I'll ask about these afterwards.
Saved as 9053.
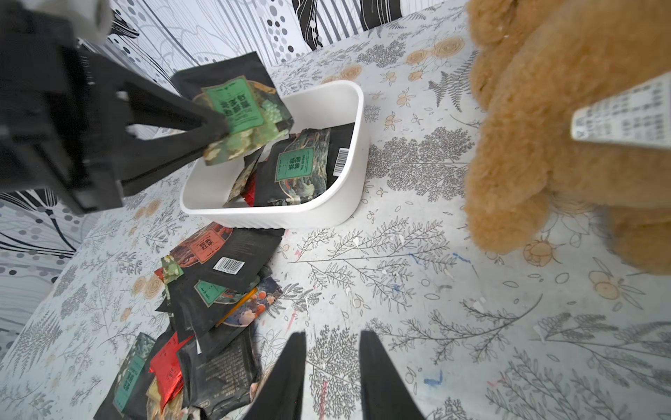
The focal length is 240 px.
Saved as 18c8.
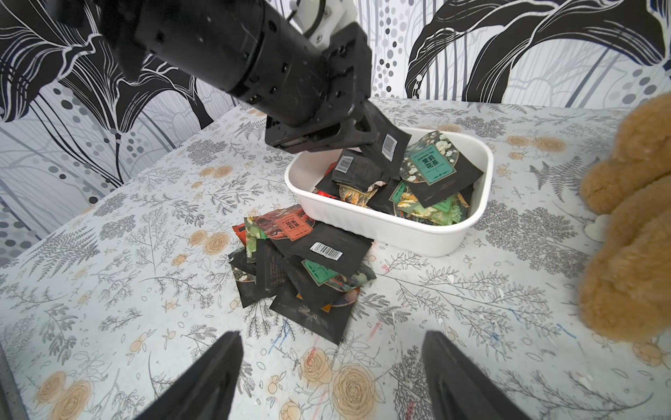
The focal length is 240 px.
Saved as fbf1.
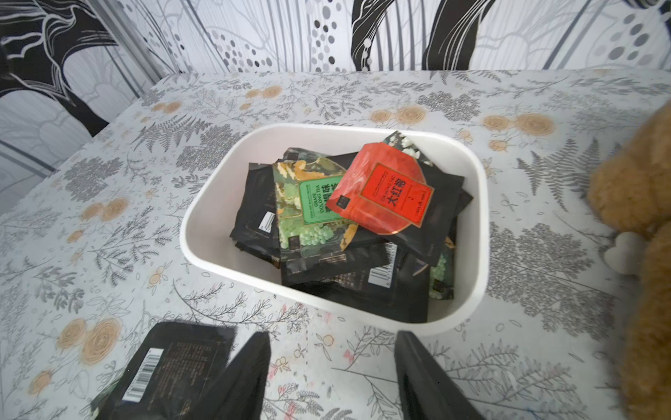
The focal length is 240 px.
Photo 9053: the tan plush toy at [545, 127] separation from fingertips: 0.13 m
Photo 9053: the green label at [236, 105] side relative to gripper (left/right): left
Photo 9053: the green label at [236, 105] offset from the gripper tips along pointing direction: 0.16 m
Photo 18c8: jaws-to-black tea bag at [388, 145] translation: right 0.06 m, up 0.04 m and forward 0.18 m
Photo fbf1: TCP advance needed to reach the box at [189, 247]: 0.10 m
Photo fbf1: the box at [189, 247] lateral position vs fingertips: left 0.12 m
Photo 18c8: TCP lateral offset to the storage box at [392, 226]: right 0.06 m
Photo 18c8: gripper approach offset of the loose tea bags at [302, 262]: 0.15 m
